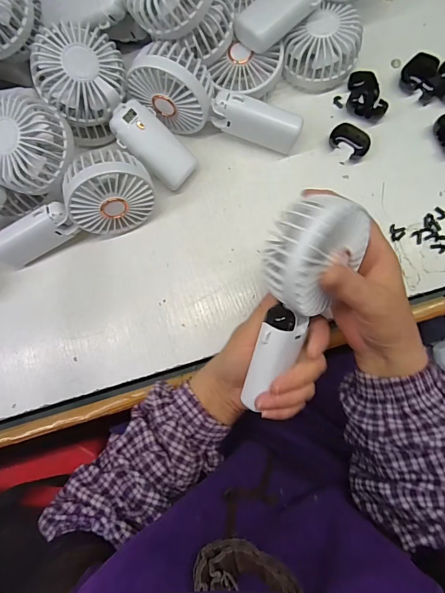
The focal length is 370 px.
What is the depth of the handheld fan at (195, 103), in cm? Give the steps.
Edges: (133, 61), (288, 154)
Actual size ≈ 18.8 cm
Apparent size = √((288 − 133)² + (154 − 61)²) = 181 px
Distance from the camera = focal length × actual size ÷ apparent size = 370 × 18.8 ÷ 181 = 38.4 cm
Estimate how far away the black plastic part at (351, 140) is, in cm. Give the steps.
Edges: (332, 130), (368, 151)
Actual size ≈ 4.5 cm
Apparent size = √((368 − 332)² + (151 − 130)²) = 42 px
Distance from the camera = focal length × actual size ÷ apparent size = 370 × 4.5 ÷ 42 = 39.6 cm
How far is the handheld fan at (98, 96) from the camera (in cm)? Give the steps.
Edges: (39, 32), (189, 176)
Actual size ≈ 21.2 cm
Apparent size = √((189 − 39)² + (176 − 32)²) = 208 px
Distance from the camera = focal length × actual size ÷ apparent size = 370 × 21.2 ÷ 208 = 37.7 cm
